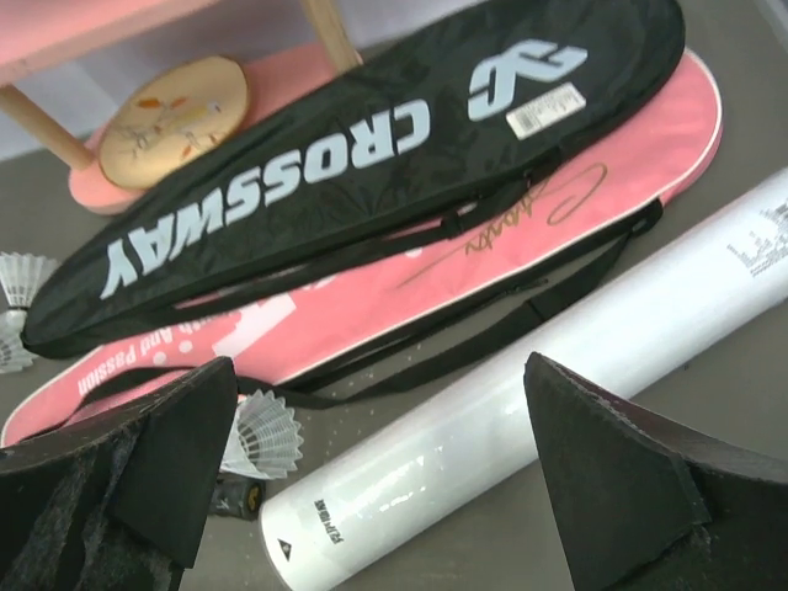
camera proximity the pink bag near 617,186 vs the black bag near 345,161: The pink bag
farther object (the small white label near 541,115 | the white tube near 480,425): The small white label
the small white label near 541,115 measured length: 6.4 centimetres
